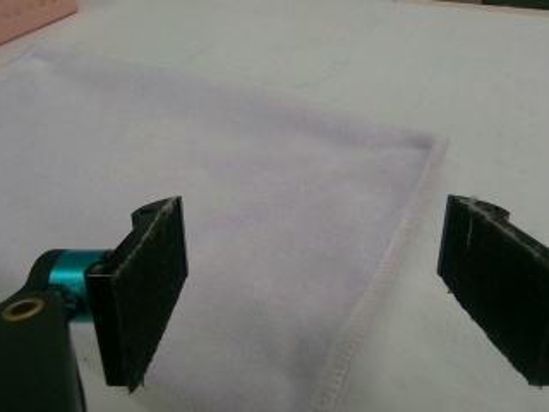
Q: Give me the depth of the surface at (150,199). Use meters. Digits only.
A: 0.216
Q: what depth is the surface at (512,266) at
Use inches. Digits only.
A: 3.0
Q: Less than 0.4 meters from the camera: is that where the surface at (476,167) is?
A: Yes
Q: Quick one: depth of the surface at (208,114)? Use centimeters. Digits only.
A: 27.4
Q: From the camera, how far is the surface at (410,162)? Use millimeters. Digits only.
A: 220
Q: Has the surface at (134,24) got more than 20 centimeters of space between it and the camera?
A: Yes
